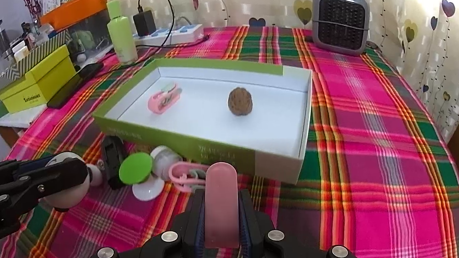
Q: Which of the two, the walnut or the grey heater, is longer in real life?
A: the grey heater
Q: Toward the grey heater in the image: is the pink clip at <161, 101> moved up or down?
A: up
Q: To get to the grey heater, must the walnut move right or left in the picture?
A: right
Q: With the pink clip as the reference, is the green box at <272, 84> to its left or right in the image?
A: right
Q: Taking the green box at <272, 84> as the starting point, is the grey heater up or down in the frame?
A: up
Q: To be placed on the grey heater, does the walnut have to go down or up in the frame?
A: up
